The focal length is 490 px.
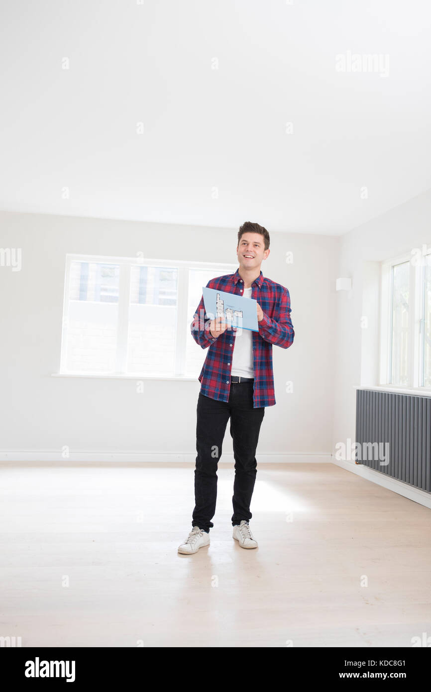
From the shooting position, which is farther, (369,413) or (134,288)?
(134,288)

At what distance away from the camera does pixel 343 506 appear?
3.43 m

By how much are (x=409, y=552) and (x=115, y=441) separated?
3107 millimetres

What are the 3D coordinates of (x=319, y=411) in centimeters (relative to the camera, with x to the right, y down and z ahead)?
(111, 70, 521)

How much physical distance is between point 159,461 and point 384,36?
13.0 feet

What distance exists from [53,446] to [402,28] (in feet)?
14.2

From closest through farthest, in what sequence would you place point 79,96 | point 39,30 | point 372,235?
point 39,30, point 79,96, point 372,235

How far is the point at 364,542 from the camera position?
8.77ft

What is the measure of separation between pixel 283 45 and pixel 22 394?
3.89m

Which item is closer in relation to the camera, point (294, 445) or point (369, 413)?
point (369, 413)

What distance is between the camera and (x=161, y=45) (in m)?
2.25

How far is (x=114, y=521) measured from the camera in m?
2.92

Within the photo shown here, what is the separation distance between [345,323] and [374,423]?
123cm

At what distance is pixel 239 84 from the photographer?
2531 mm

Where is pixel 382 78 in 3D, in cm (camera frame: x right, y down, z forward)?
(82, -132, 241)

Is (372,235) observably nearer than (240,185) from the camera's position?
No

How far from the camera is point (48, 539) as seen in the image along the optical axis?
8.44 ft

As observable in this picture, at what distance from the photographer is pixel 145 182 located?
12.8 ft

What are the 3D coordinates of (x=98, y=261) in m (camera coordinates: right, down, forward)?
(-1.20, -0.87, 5.04)

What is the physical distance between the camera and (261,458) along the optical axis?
16.6ft

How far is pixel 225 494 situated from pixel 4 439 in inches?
94.5

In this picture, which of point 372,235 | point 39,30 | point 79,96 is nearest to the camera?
point 39,30

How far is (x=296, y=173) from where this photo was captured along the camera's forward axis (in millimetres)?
3602
